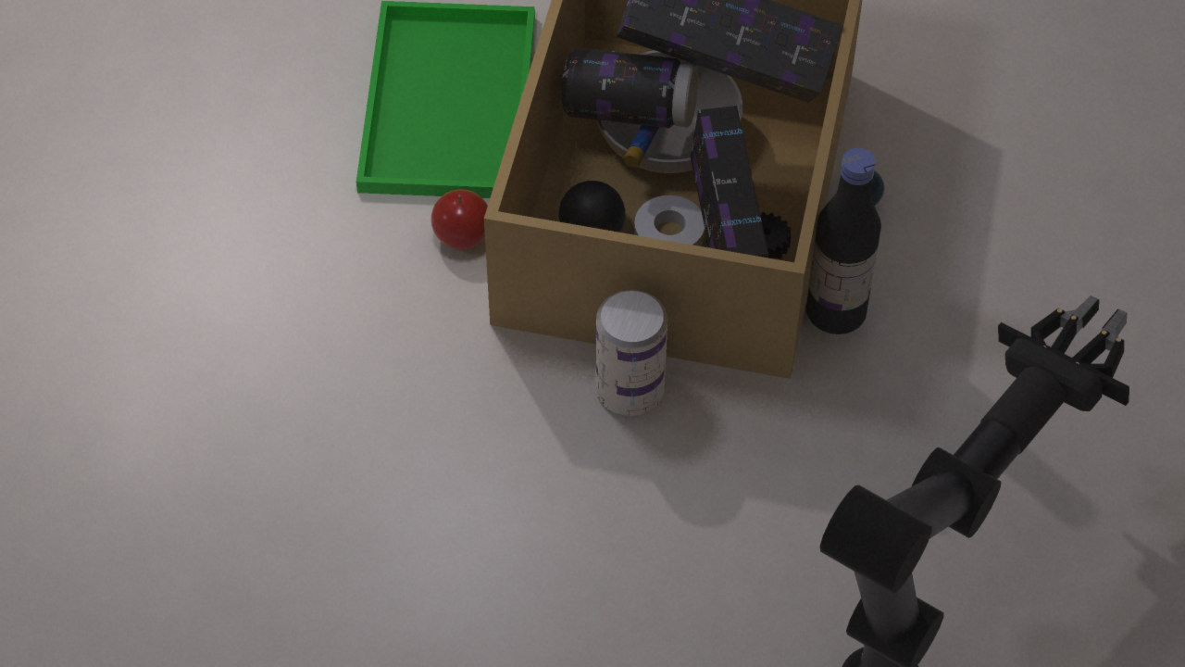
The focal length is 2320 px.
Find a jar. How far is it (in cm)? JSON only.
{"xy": [629, 88], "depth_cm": 230.5}
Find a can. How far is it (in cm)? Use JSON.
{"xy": [630, 352], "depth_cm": 213.4}
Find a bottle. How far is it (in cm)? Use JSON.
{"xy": [845, 249], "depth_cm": 217.1}
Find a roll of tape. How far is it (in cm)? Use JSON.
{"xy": [670, 213], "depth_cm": 234.8}
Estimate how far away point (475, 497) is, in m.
2.17
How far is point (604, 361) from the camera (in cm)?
216.7
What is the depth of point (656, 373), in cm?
218.1
